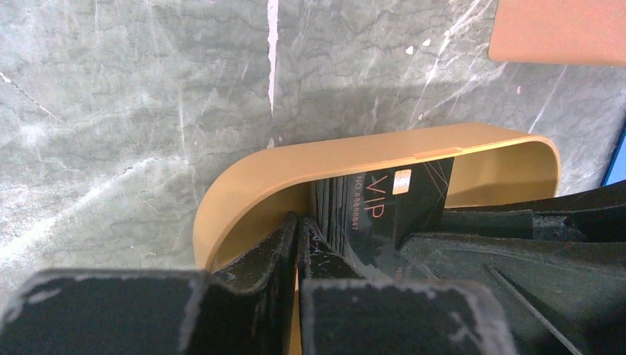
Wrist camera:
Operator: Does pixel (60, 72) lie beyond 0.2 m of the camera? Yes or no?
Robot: No.
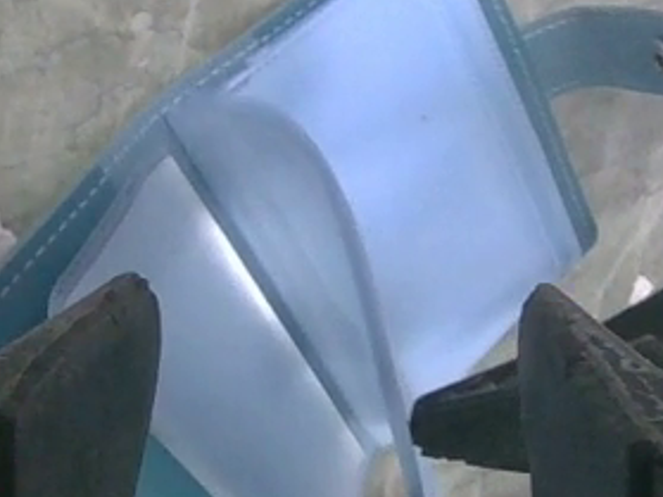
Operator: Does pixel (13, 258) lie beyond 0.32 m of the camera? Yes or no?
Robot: No.
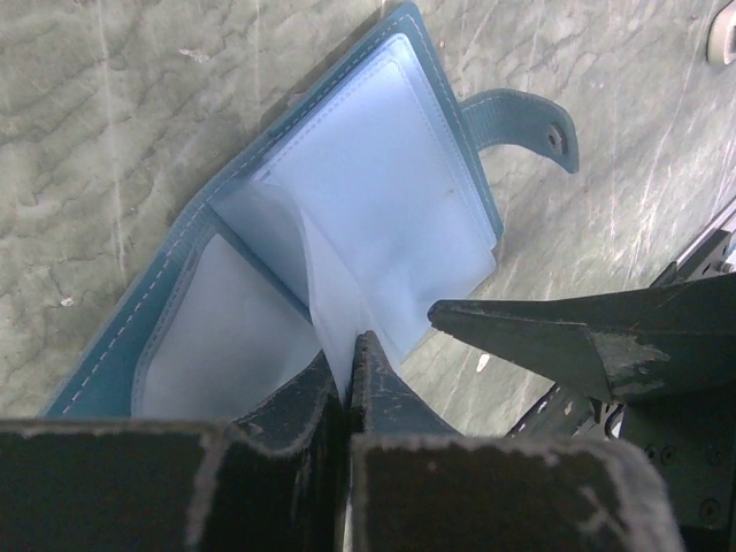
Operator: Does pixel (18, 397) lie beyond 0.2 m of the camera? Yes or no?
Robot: No.
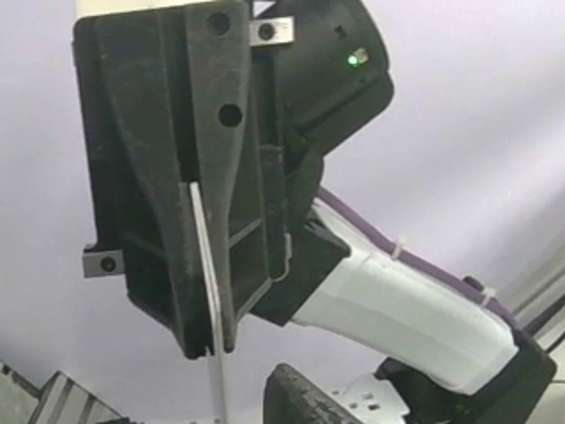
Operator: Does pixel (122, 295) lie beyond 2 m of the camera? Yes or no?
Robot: No.
